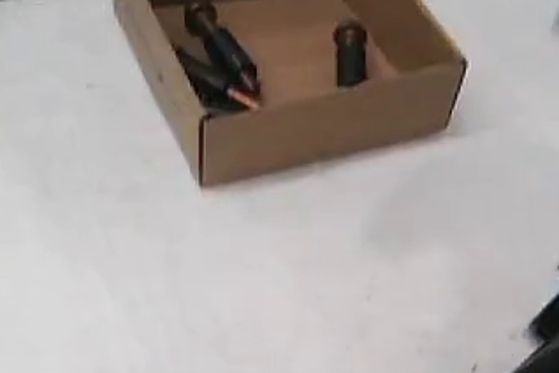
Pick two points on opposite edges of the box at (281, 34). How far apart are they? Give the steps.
Actual size ≈ 15.9 cm
Opposite edges: (142, 67), (421, 2)
Size in pixels = sqrt((421 - 142)^2 + (67 - 2)^2) = 286 px
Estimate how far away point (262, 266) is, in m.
0.42
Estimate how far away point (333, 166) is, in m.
0.47
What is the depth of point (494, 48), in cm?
55.3
